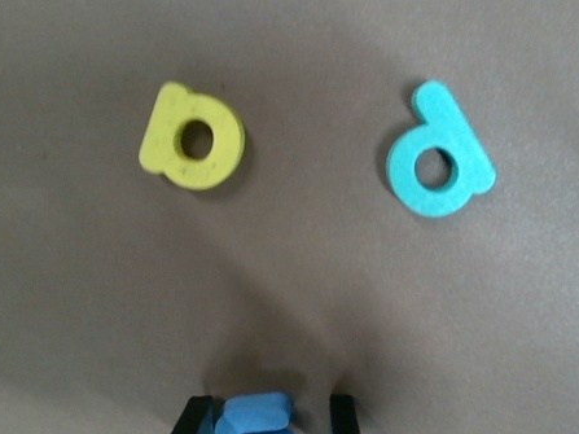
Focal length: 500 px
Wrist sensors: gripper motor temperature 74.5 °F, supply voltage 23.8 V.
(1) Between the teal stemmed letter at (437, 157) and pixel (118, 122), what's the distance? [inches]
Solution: 3.4 inches
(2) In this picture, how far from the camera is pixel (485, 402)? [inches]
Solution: 5.8 inches
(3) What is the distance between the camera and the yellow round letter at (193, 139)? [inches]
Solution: 5.4 inches
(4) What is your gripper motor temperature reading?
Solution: My gripper motor temperature reads 74.5 °F.
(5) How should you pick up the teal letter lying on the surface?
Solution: I should grip it gently by its edges, since it is a small, flat piece lying on the surface.
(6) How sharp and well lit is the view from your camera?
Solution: The image is somewhat soft and dimly lit, with gentle shadows on the surface.
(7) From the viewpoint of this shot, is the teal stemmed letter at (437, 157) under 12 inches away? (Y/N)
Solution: Y
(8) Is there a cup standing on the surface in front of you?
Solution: No, there is no cup in view.
